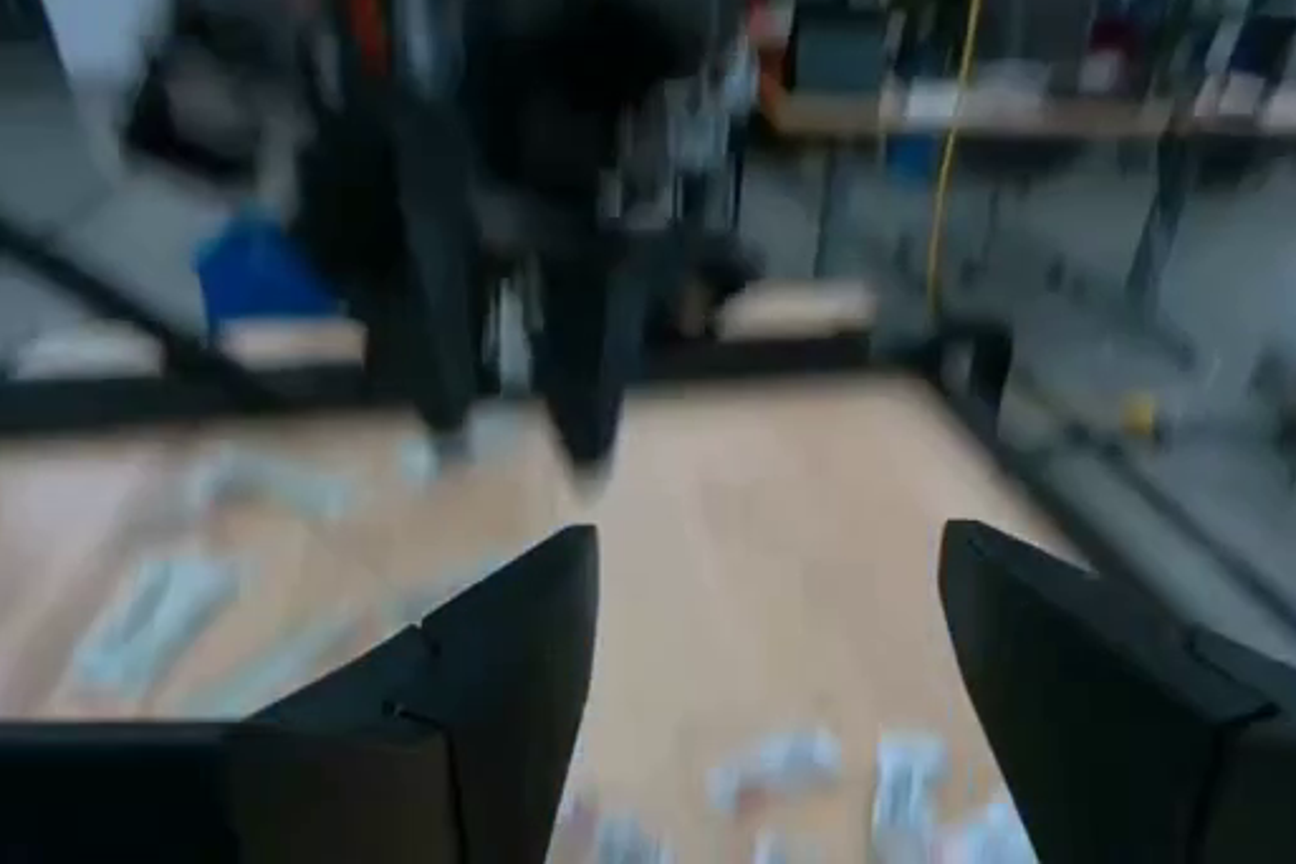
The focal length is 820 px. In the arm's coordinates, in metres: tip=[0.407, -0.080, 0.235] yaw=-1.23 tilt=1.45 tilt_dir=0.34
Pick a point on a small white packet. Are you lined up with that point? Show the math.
Small white packet: at (794, 761)
Spot straight below the gripper: below the picture
Error right in the picture ≈ 0.037 m
Error up in the picture ≈ 0.156 m
Picture right, in the arm's axes = (cos(yaw), sin(yaw)) = (cos(-1.23), sin(-1.23)) = (0.334, -0.942)
Picture up, in the arm's axes = (-sin(yaw), cos(yaw)) = (0.942, 0.334)
Move = error right × picture right + error up × picture up = 0.037 × (0.334, -0.942) + 0.156 × (0.942, 0.334) = (0.159, 0.017) m
Goal = tip + move = (0.407, -0.080) + (0.159, 0.017) = (0.566, -0.063) m
Length of the move = √(0.159² + 0.017²) = 0.160 m
Lined up (within 0.02 m)? 0.160 ≥ 0.02, so no
